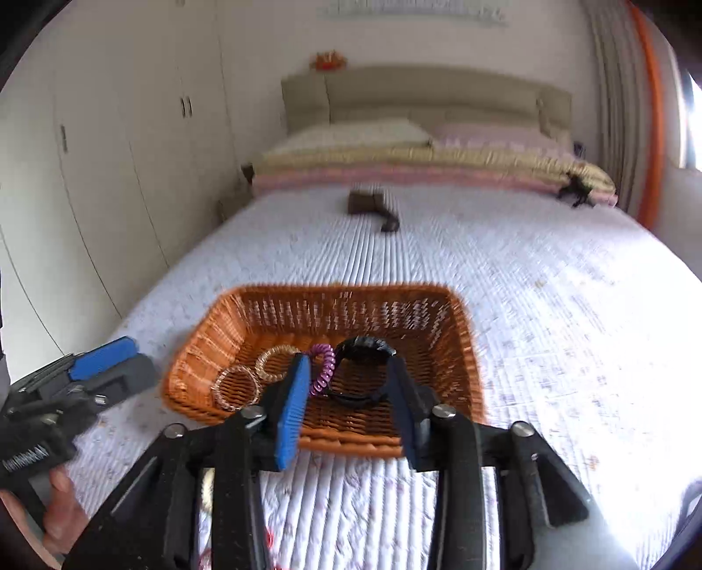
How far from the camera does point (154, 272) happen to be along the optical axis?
1118 millimetres

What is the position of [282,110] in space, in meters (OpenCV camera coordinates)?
(-0.453, -1.223, 1.482)

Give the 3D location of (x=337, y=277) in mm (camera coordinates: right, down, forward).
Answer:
(-21, -23, 442)

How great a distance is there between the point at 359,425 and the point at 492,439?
6.88 inches

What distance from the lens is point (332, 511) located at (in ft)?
0.529

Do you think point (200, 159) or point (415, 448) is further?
point (200, 159)

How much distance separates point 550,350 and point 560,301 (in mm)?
128

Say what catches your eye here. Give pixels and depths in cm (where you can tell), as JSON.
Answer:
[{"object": "orange wicker basket", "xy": [465, 351], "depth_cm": 21.0}, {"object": "black watch", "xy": [364, 351], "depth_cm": 23.5}, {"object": "purple coil band", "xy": [325, 368]}]

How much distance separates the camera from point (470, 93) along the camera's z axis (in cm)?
114.0

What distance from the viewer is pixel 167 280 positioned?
0.505 meters

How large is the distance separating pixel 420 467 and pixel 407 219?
637mm

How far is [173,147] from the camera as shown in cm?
111.1

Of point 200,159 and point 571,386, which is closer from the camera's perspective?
point 571,386

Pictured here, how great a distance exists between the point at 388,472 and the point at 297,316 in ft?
0.676

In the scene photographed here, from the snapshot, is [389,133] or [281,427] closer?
[281,427]

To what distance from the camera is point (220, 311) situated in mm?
302

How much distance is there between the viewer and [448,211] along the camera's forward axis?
680mm

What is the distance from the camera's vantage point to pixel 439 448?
0.067m
